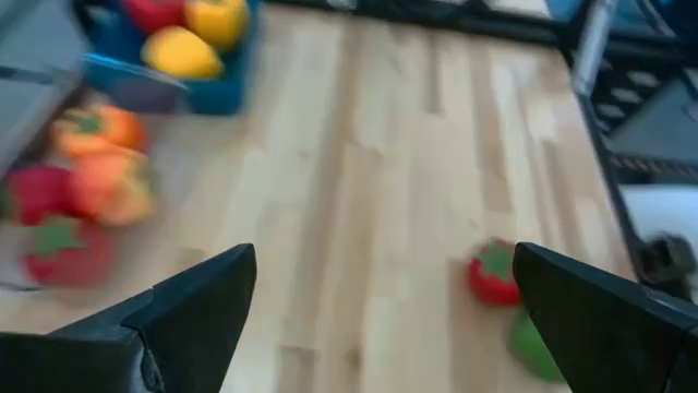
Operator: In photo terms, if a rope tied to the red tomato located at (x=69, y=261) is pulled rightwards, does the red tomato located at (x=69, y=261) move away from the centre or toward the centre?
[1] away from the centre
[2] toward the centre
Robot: [2] toward the centre
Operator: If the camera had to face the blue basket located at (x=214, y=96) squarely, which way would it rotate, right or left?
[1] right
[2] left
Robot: [2] left
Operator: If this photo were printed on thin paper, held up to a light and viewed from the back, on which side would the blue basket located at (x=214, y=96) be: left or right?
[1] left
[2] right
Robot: [2] right
